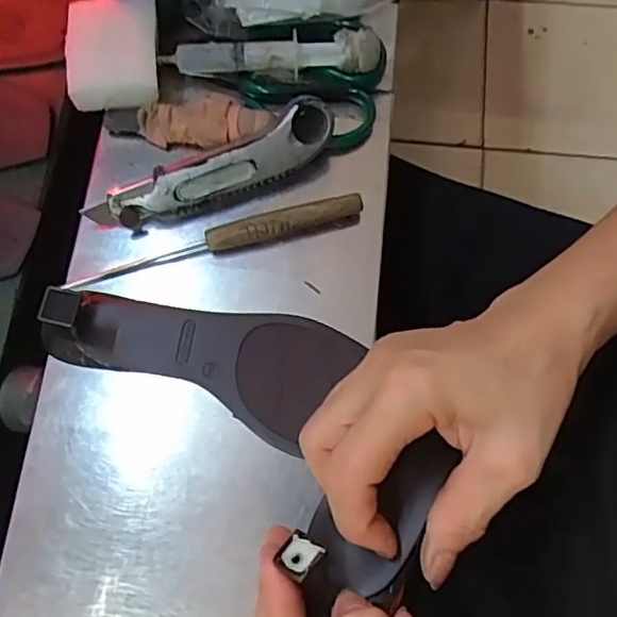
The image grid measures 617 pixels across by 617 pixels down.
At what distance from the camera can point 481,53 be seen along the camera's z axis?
1.453 metres

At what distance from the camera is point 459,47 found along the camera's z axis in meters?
1.427

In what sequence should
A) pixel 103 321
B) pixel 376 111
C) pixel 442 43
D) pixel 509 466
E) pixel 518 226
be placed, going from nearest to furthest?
pixel 509 466 < pixel 103 321 < pixel 376 111 < pixel 518 226 < pixel 442 43

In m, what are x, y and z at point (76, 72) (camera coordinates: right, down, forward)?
(-0.150, -0.152, 0.403)

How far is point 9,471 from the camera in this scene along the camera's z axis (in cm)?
38.4

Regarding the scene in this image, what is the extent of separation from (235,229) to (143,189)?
0.063 m

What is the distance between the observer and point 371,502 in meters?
0.238

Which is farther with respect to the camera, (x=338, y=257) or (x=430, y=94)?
(x=430, y=94)

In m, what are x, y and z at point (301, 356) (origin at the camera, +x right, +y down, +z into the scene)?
(-0.004, 0.029, 0.376)

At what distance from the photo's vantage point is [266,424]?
36.5 centimetres

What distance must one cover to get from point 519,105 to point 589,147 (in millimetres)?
199

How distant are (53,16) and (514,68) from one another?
49.32 inches

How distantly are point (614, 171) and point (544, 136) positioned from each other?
0.598 ft

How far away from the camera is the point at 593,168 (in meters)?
1.373

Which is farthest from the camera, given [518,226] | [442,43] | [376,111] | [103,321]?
[442,43]

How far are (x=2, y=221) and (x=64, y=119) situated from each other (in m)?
0.084

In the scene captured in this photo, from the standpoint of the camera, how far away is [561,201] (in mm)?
1420

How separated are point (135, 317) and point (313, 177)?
152 millimetres

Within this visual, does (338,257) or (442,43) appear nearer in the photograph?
(338,257)

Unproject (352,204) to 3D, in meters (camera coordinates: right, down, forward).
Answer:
(0.028, -0.066, 0.397)

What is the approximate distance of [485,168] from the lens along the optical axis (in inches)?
54.24

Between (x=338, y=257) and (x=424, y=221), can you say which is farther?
(x=424, y=221)

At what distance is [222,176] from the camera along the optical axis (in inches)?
15.39
